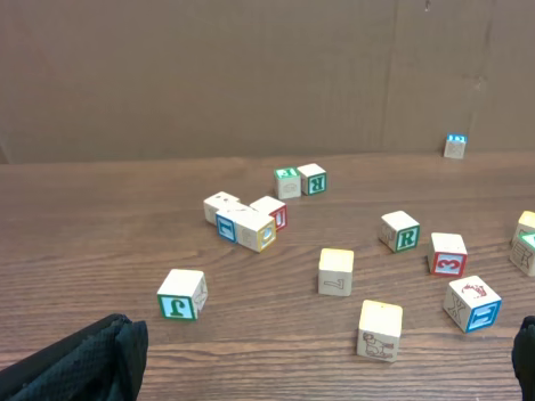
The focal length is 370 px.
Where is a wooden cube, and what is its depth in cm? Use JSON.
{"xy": [184, 289], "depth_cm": 30.3}
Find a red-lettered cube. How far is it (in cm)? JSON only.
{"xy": [267, 205], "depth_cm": 41.9}
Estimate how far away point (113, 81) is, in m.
0.57
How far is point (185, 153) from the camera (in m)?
0.64
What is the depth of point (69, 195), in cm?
50.5
